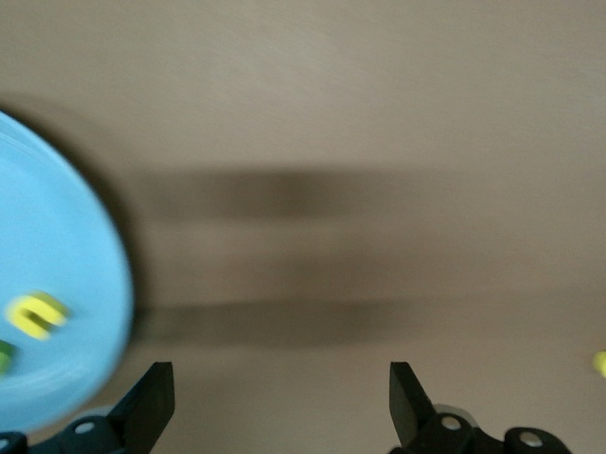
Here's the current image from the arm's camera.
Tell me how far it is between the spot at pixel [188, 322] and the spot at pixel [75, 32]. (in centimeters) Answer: 16.9 cm
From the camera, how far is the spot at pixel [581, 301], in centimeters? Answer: 24.5 cm
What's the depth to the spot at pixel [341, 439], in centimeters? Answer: 26.1 cm
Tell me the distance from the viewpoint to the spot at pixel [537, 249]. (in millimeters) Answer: 232 mm
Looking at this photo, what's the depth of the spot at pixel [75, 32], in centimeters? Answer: 18.3 cm
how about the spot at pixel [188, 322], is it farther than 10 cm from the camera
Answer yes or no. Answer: Yes
